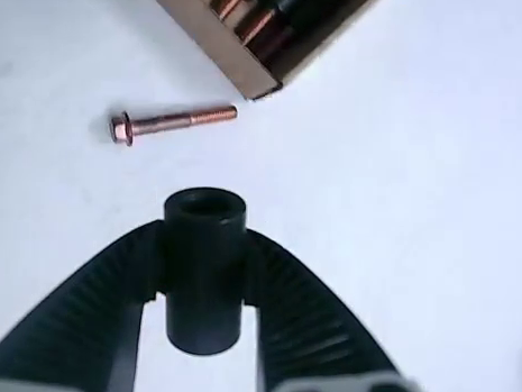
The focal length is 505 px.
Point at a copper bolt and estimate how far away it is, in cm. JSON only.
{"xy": [172, 121], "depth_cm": 28.6}
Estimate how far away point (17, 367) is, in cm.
8.4
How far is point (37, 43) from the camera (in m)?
0.27
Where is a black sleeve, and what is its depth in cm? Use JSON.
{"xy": [206, 282], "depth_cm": 12.5}
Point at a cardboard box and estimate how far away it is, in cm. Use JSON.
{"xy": [190, 17], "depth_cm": 27.9}
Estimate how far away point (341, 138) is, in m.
0.32
